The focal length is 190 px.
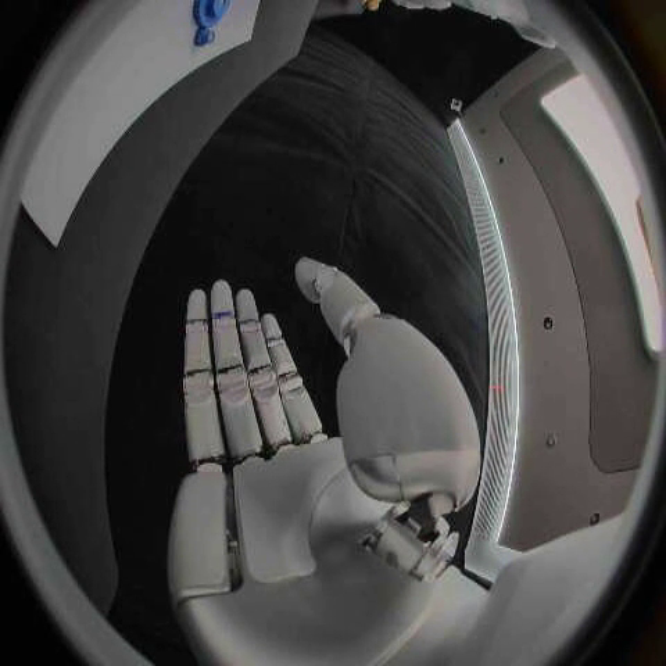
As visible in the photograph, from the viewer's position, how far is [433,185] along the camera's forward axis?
1.163 meters

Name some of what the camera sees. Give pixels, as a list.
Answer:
- board (99, 154)

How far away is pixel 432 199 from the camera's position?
109.8 centimetres
